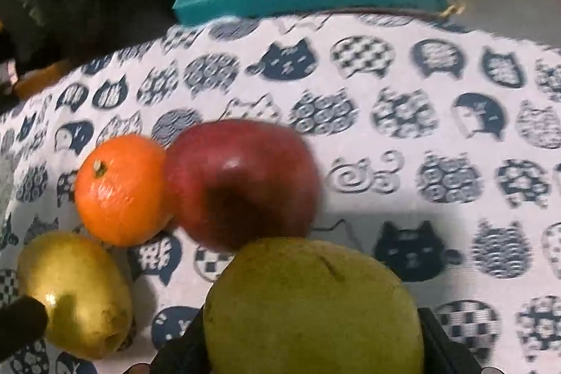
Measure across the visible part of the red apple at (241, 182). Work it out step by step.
True size ≈ 6.2 cm
Edges: (169, 197), (317, 167)
Apparent size = √((317 - 169)² + (197 - 167)²) = 151 px
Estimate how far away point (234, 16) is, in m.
0.30
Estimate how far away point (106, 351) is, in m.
0.12
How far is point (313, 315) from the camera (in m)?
0.07
